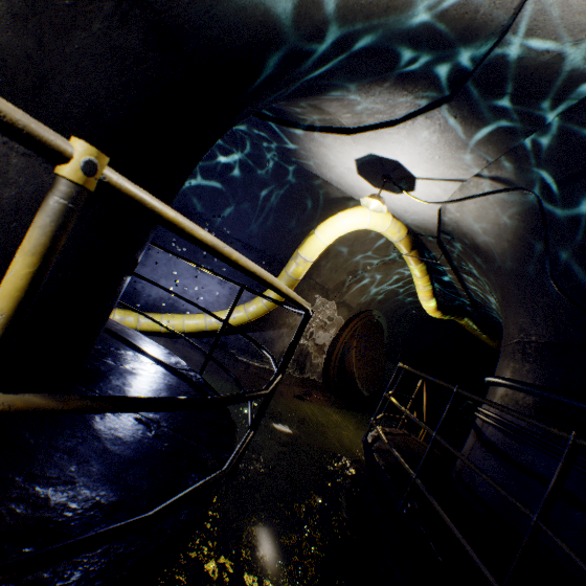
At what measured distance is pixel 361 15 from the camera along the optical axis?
2535 mm

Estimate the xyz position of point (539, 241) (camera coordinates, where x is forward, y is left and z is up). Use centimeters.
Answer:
(416, -301, 63)

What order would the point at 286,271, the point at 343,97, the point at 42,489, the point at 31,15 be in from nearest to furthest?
the point at 42,489 → the point at 31,15 → the point at 343,97 → the point at 286,271

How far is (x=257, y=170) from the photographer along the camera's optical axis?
23.1 ft

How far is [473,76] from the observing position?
121 inches

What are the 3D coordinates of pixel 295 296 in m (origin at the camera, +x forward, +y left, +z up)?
(1.50, -0.01, -0.02)

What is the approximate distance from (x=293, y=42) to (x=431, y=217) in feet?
13.6

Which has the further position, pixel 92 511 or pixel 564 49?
pixel 564 49

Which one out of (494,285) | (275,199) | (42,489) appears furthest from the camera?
(275,199)

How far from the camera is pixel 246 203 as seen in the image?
7587 mm

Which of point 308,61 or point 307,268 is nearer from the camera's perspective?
point 308,61

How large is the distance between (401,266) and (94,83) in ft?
27.1

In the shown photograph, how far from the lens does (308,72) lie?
117 inches

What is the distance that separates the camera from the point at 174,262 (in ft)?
25.6

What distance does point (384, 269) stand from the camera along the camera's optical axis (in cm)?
919

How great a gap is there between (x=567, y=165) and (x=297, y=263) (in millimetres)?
4181

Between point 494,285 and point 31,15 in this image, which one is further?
point 494,285

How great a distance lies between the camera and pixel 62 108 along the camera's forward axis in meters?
1.69

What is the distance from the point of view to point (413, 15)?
2624 mm

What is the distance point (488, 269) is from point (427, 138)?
112 inches

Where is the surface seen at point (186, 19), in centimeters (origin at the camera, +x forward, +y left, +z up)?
(191, 58, 150)

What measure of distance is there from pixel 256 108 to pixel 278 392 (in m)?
6.58

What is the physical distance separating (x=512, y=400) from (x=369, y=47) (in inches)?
170
